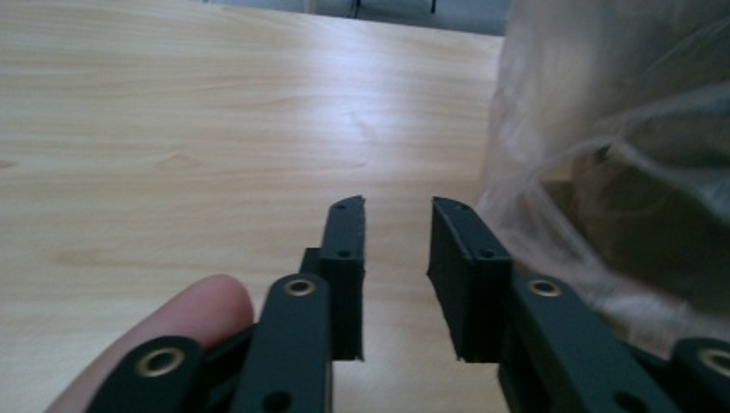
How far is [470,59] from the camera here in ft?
1.097

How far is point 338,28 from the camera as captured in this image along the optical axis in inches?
12.83

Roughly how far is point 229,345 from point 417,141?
200 millimetres

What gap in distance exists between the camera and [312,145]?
0.739ft

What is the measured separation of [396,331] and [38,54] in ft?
0.900

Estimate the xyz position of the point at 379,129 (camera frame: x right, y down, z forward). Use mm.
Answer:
(11, -50, 247)

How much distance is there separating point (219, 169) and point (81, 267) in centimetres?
7.6

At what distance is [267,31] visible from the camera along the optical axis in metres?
0.300

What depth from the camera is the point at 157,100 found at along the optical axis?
0.226 metres

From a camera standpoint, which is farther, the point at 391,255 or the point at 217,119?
the point at 217,119

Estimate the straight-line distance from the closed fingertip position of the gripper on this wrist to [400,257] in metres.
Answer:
0.076

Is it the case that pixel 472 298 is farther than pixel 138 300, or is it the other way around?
pixel 138 300

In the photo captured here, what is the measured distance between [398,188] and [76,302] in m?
0.158

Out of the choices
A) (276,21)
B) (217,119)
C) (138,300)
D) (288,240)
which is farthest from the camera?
(276,21)

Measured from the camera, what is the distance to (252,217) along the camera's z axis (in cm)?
18.4

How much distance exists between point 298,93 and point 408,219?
0.121 m

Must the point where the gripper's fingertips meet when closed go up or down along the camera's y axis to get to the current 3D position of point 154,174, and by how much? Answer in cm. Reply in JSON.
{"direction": "up", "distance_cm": 2.3}

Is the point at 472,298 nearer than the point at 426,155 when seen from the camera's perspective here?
Yes

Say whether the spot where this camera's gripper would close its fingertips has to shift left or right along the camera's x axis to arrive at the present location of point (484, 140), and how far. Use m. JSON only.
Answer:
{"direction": "right", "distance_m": 0.074}

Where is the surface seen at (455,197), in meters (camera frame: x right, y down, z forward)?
(0.054, -0.005, 0.220)

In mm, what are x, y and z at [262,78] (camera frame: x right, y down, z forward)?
(-70, -89, 260)

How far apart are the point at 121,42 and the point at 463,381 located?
0.299m

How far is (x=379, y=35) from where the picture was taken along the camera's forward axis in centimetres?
33.1

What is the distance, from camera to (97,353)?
0.136 meters

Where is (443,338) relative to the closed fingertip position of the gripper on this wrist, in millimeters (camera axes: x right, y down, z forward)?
(24, 52, 51)

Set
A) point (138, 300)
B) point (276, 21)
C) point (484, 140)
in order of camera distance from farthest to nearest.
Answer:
1. point (276, 21)
2. point (484, 140)
3. point (138, 300)

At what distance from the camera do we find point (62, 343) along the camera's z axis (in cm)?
13.6
